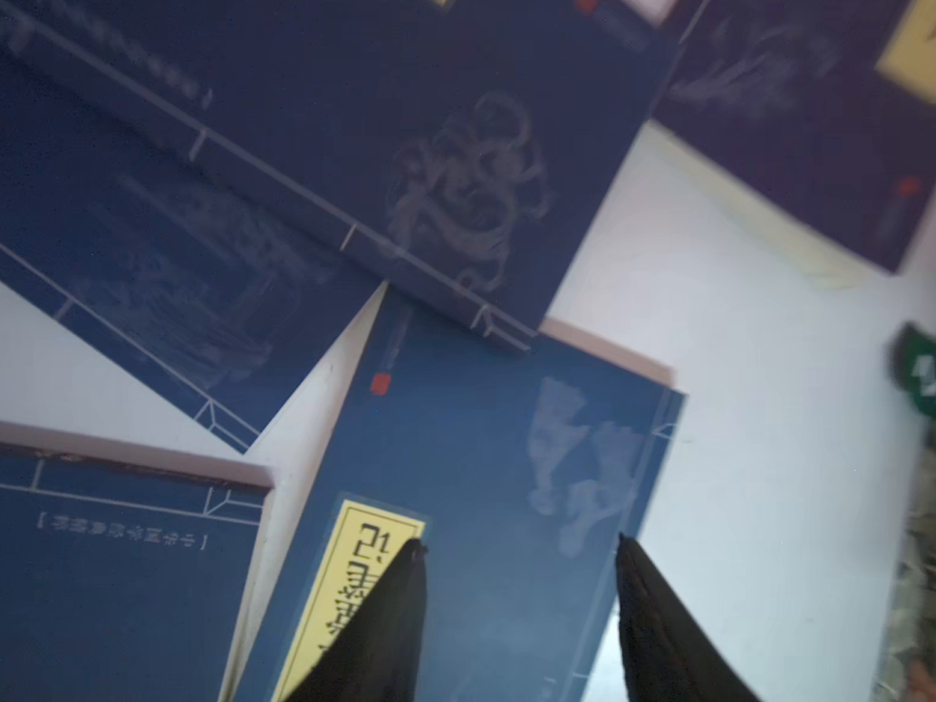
Question: Left/right offset of the cover at (493, 452) with respect to the end effector?
Answer: Left 0.009 m

Question: What distance along the pointing axis separates the jaws from the cover at (493, 452)?
A: 0.060 m
B: 0.104 m
Answer: A

